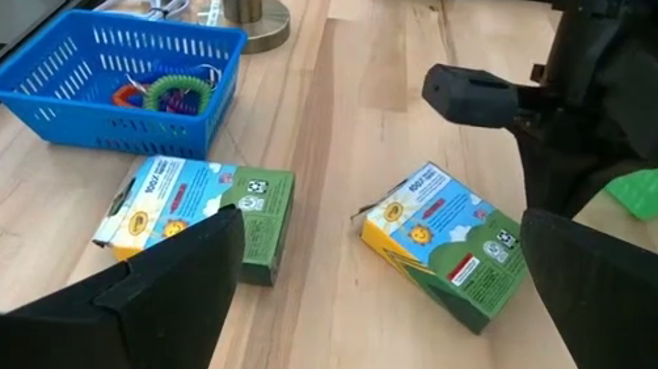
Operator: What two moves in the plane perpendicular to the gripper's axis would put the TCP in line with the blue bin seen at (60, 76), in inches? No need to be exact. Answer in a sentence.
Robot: Along its own axes, the gripper should go toward the blue bin seen at (60, 76) by 10 inches left and 0 inches up.
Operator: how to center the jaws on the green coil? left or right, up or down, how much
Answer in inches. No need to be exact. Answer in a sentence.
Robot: In the plane perpendicular to the gripper's axis, the tool must move to align with the green coil by 5 inches left and 0 inches up.
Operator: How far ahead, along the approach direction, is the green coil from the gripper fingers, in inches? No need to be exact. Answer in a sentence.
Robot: Along the gripper's pointing direction, the green coil lies ahead of the fingertips by 8 inches.
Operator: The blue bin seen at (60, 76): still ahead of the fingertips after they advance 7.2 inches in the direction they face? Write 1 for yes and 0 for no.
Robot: 1
